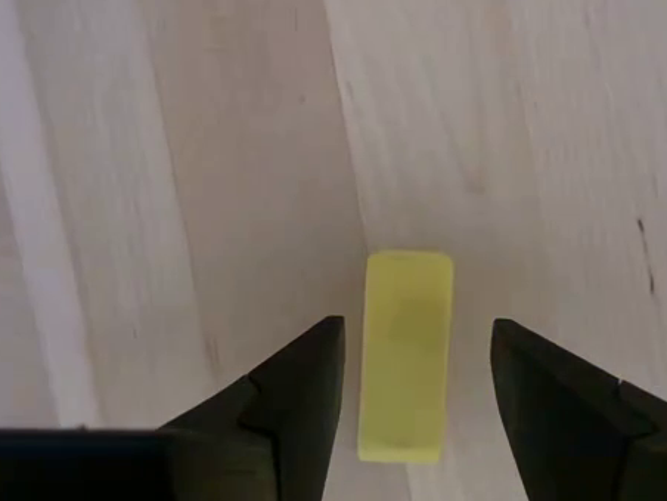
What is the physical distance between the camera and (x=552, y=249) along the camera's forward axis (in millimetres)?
123

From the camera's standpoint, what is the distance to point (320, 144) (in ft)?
0.419

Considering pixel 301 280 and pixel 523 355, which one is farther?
pixel 301 280

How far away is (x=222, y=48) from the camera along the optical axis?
0.129m

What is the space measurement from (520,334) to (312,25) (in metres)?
0.093

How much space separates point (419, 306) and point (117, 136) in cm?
9.2

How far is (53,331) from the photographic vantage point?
137mm

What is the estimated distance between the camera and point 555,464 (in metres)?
0.073

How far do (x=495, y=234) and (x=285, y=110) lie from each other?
6.5 cm

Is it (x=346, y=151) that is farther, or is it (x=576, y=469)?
(x=346, y=151)

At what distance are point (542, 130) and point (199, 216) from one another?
0.094 meters

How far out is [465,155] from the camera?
12.4cm

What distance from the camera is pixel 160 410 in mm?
135

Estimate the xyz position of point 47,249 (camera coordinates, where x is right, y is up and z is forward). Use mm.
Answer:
(-78, 0, 136)

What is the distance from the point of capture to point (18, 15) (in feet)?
0.440

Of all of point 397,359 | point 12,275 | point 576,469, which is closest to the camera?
point 576,469

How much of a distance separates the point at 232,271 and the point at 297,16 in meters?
0.069

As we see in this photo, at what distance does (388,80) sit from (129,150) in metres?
0.072

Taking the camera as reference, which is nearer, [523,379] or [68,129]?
[523,379]

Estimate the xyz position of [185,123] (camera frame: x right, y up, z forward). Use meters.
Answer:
(-0.039, 0.034, 0.131)

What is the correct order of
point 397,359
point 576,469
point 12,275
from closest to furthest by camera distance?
point 576,469 < point 397,359 < point 12,275

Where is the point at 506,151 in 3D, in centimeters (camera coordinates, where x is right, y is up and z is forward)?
(4.6, 2.6, 12.3)

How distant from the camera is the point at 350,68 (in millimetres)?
126
